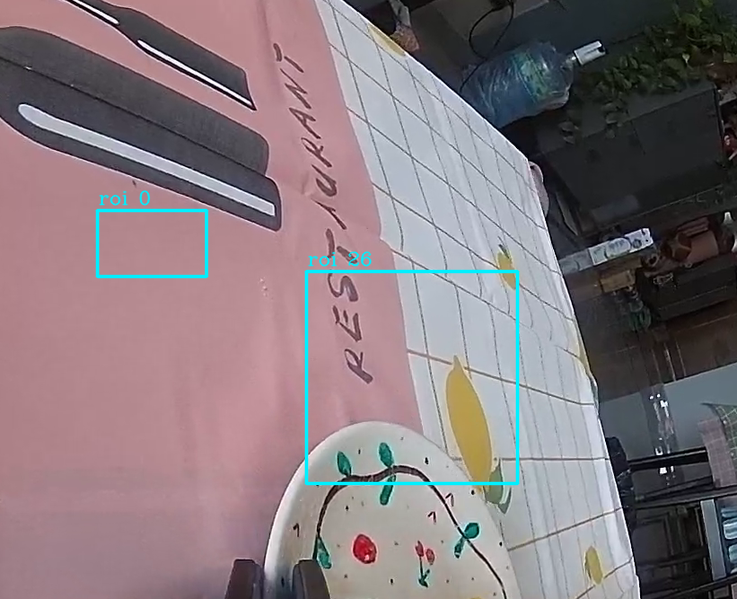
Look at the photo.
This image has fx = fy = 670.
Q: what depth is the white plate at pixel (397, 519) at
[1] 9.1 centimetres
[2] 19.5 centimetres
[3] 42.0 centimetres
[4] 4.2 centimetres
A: 2
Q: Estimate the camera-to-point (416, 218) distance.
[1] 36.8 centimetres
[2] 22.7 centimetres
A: 1
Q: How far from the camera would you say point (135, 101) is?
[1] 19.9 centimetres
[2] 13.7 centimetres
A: 1
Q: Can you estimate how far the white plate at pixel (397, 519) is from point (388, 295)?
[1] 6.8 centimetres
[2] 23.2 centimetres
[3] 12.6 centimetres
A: 3
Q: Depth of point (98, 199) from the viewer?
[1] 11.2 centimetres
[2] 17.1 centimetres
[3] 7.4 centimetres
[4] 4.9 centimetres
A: 2
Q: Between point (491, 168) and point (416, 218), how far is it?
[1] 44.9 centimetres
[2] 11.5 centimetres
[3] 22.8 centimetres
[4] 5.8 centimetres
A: 3
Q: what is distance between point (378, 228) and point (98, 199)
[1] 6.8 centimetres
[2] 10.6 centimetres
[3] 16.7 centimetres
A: 3
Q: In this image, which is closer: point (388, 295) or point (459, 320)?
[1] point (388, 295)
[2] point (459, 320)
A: 1
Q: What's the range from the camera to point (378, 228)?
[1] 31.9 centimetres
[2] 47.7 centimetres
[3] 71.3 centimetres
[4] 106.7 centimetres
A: 1
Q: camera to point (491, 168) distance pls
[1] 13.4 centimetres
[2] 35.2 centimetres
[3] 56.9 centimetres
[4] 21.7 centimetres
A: 3
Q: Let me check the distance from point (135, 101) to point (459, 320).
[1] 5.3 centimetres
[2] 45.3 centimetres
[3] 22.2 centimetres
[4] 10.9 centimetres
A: 3
